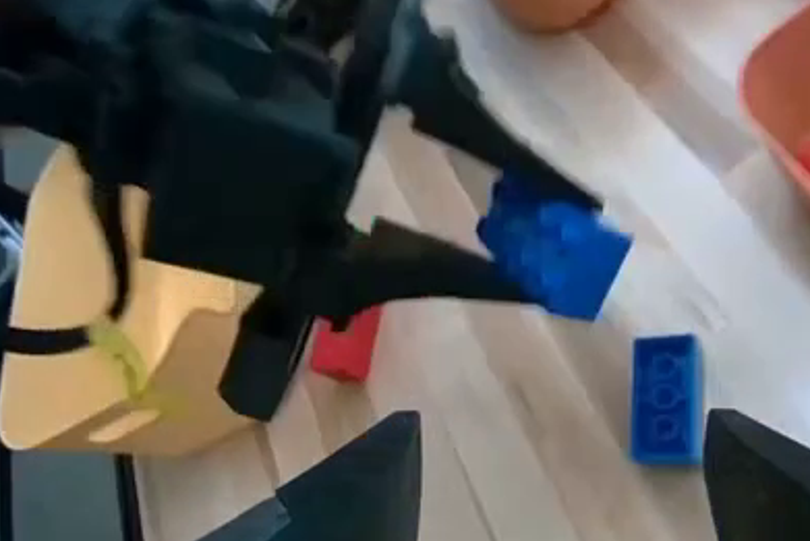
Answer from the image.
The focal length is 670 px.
Operator: If I rotate the picture 270 degrees clockwise, is the gripper above or below the blue block at (668,357)?
Robot: Below.
Operator: Gripper's trailing side when heading for the blue block at (668,357), camera view: right or left?
Robot: Left.
